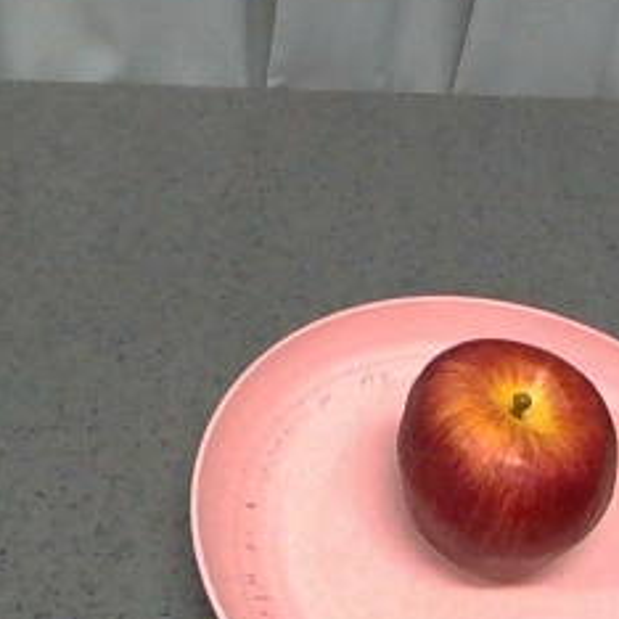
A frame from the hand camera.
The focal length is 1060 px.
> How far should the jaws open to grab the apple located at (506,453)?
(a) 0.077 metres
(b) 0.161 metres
a
